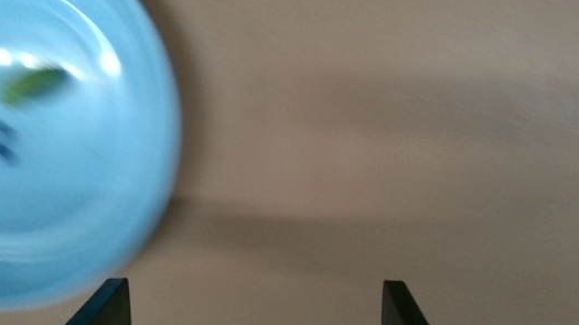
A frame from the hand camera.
[INFO] required fingertip move to reach the blue plate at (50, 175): left by 12 centimetres; up by 4 centimetres; forward by 7 centimetres
